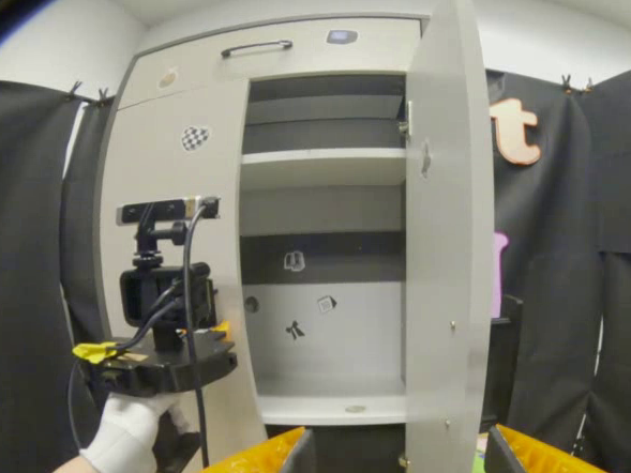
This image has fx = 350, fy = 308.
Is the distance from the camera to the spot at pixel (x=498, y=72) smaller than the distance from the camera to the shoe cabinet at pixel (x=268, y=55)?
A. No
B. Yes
A. No
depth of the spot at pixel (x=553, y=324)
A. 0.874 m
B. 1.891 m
A. 0.874 m
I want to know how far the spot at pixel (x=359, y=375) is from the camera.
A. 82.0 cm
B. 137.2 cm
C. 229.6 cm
A. 82.0 cm
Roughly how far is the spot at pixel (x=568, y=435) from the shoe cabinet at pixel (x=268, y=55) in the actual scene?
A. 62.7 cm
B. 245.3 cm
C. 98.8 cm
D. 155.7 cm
D. 155.7 cm
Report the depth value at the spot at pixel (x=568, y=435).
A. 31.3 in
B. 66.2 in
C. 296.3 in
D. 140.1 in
A. 31.3 in
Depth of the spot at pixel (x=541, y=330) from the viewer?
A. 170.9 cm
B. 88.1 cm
B. 88.1 cm
